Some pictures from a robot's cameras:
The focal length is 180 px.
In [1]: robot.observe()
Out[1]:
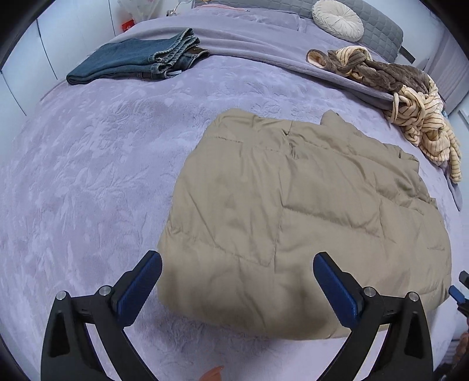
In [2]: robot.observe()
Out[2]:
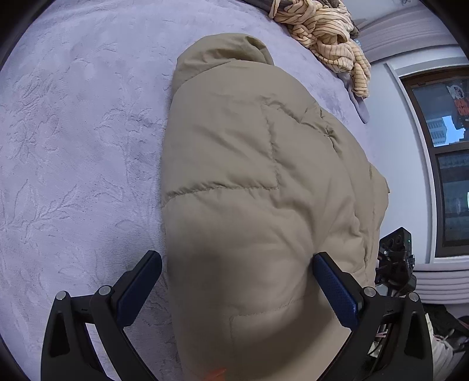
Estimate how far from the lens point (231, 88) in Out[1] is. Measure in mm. 301
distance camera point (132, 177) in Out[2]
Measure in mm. 138
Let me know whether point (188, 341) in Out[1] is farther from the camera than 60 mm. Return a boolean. True
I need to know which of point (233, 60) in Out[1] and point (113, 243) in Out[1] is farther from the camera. point (233, 60) in Out[1]
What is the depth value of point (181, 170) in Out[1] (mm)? 187
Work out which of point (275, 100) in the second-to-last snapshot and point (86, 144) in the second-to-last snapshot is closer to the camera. point (86, 144) in the second-to-last snapshot
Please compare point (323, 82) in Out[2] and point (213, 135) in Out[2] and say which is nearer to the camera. point (213, 135) in Out[2]
